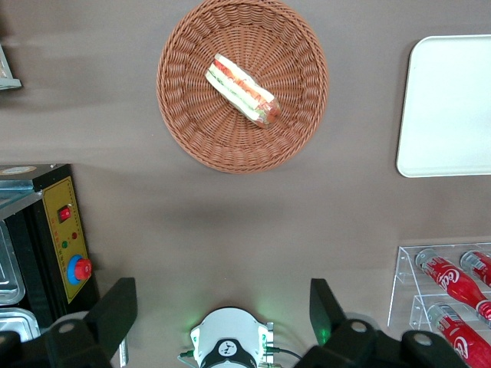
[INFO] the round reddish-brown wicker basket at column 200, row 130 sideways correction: Left 7.5 centimeters
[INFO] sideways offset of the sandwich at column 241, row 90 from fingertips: Right 0.4 centimeters
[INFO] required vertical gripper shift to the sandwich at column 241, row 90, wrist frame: Up 15.3 centimeters
